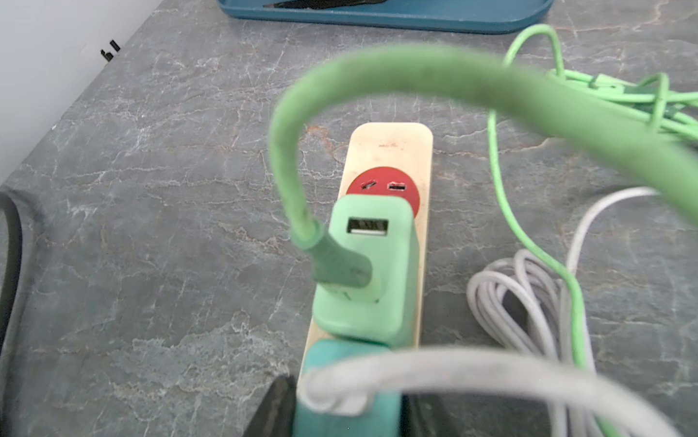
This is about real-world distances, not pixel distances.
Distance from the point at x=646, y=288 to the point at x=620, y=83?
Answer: About 10.1 cm.
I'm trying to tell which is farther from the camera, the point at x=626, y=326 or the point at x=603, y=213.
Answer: The point at x=603, y=213.
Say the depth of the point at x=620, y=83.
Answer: About 17.2 cm.
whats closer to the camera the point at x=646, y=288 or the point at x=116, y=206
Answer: The point at x=646, y=288.
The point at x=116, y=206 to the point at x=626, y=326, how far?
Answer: About 30.8 cm.
